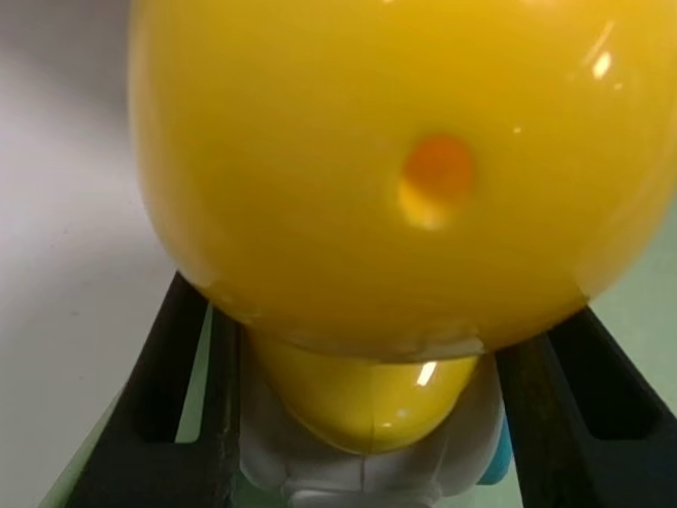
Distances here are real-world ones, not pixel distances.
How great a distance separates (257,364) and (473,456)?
0.037 m

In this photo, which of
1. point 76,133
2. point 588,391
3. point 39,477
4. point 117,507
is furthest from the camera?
point 76,133

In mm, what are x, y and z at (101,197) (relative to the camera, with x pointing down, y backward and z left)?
(-13, -150, 55)

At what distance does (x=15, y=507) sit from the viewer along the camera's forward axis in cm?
12.5

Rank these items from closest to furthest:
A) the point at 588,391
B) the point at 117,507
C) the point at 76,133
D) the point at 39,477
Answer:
the point at 117,507 < the point at 588,391 < the point at 39,477 < the point at 76,133

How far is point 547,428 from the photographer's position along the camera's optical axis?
0.085 meters

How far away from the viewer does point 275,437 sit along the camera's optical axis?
0.101 meters

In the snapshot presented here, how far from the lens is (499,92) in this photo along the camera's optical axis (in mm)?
58

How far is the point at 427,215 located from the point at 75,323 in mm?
101

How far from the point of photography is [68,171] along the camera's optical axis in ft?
0.497

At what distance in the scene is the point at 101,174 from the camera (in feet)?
0.498

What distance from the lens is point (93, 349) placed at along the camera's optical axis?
0.137 metres

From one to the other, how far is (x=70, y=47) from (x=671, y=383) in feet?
0.529

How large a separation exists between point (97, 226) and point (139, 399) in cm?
7.6

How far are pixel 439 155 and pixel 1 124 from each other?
5.18 inches

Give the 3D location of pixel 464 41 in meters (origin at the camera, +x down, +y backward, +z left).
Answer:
(-0.018, -0.056, -0.010)

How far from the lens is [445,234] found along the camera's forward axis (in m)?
0.063

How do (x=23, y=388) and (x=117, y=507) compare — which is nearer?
(x=117, y=507)

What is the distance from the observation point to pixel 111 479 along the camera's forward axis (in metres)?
0.071

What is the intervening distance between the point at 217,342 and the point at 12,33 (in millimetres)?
118

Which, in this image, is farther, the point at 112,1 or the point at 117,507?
the point at 112,1

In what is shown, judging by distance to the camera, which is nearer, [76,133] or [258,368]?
[258,368]

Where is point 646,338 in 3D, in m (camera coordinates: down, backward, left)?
(0.019, -0.149, -0.067)
